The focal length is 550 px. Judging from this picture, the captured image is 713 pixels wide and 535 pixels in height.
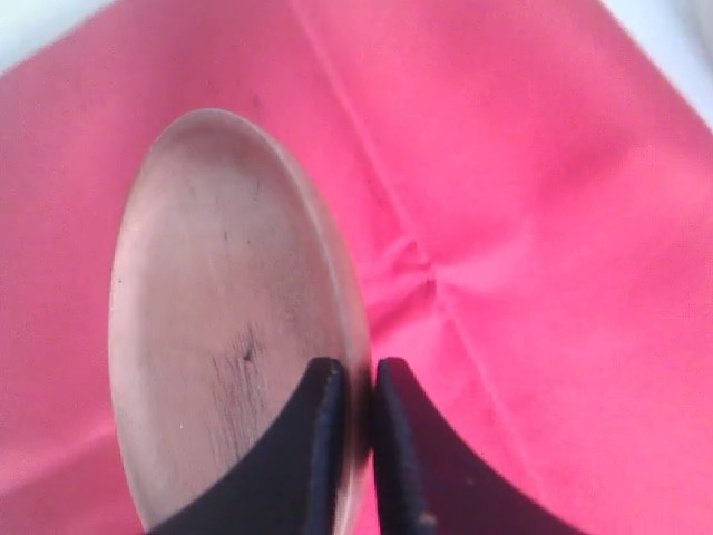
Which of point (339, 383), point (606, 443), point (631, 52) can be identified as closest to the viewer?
point (339, 383)

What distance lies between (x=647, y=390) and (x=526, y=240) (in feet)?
0.231

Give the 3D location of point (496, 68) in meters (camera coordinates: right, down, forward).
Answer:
(0.063, -0.078, 0.244)

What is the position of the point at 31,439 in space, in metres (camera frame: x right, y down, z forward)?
(-0.157, 0.095, 0.271)

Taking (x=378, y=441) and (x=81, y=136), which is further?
(x=81, y=136)

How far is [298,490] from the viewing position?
7.0 centimetres

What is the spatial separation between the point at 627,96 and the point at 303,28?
15.3cm

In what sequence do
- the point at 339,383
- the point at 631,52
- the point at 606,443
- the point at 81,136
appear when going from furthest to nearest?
1. the point at 81,136
2. the point at 631,52
3. the point at 606,443
4. the point at 339,383

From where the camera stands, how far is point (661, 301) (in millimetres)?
208

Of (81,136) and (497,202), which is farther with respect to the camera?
(81,136)

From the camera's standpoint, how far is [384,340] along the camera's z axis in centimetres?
23.4

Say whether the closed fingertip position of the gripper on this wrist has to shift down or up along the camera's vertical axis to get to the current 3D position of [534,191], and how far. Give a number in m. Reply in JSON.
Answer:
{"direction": "up", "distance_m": 0.056}

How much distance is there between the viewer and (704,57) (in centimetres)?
22.3

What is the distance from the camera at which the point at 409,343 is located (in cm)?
23.1

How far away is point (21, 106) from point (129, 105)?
2.88 inches

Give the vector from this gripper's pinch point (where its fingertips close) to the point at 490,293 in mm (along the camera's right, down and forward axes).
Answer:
(55, -14, 106)

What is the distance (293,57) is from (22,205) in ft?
0.557

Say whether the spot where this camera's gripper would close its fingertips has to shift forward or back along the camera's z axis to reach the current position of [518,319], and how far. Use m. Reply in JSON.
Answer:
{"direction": "forward", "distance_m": 0.101}

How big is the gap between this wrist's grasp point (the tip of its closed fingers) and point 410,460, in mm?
42

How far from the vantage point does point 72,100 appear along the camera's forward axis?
1.012ft

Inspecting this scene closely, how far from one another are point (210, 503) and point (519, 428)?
0.172m

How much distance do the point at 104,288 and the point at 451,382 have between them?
6.98 inches

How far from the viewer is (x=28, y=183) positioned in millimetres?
306

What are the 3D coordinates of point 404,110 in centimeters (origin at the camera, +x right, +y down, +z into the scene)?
(2.3, -6.2, 25.2)

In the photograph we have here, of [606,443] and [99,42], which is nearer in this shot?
[606,443]

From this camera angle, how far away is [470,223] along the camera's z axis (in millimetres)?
234

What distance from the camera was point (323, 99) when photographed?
0.870ft
